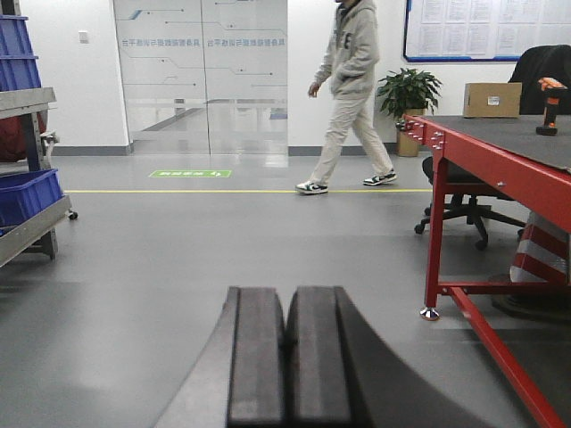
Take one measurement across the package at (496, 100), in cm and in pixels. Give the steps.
Real size ≈ 24.0 cm
Edge pixels: (464, 100), (519, 100)
Size in the image = 519 − 464 = 55 px
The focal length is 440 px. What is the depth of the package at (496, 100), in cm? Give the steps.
Distance = focal length × real size ÷ size in the image = 440 × 24.0 ÷ 55 = 192.0 cm
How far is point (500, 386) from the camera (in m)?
1.415
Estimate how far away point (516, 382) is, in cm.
129.2
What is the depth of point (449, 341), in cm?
163.7
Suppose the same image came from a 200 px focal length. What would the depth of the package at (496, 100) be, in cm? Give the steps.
Distance = focal length × real size ÷ size in the image = 200 × 24.0 ÷ 55 = 87.3 cm
